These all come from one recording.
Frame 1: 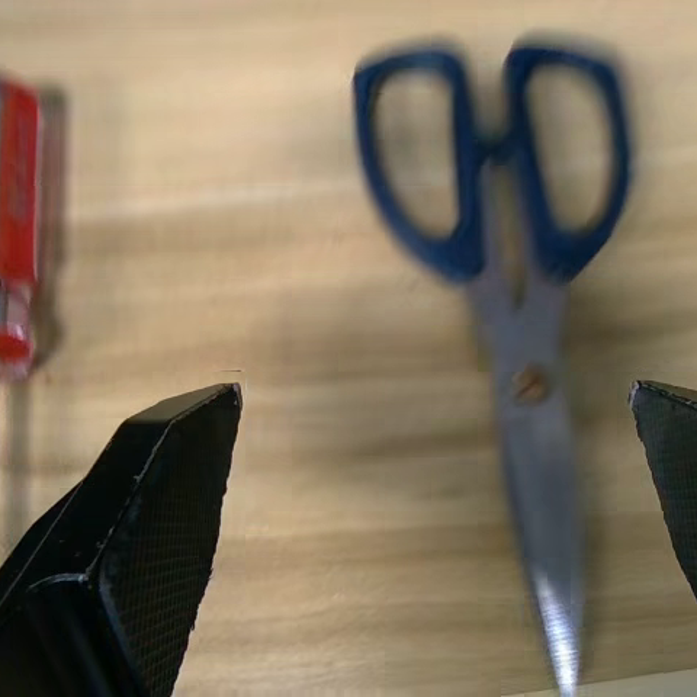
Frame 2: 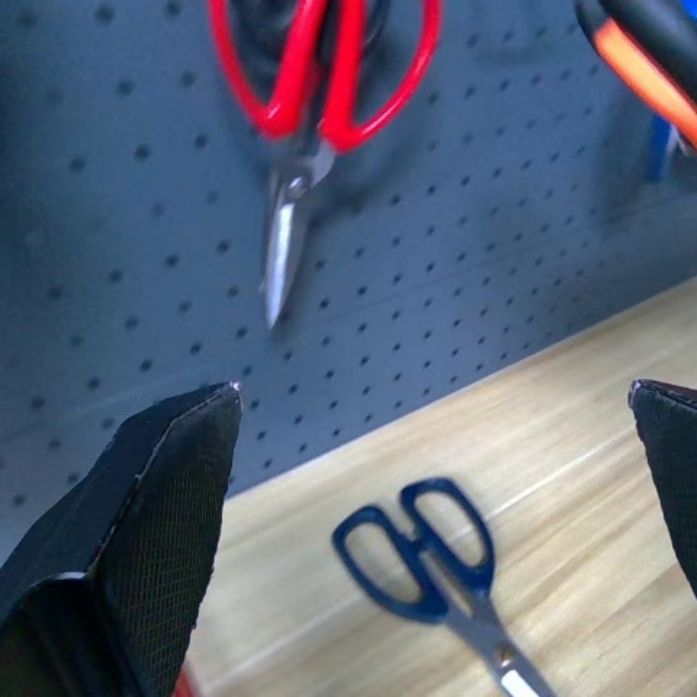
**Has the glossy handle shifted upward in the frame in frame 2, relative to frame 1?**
no

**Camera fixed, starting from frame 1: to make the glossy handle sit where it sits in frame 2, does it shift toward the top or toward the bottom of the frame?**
toward the bottom

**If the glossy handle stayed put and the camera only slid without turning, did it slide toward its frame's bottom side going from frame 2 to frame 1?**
yes

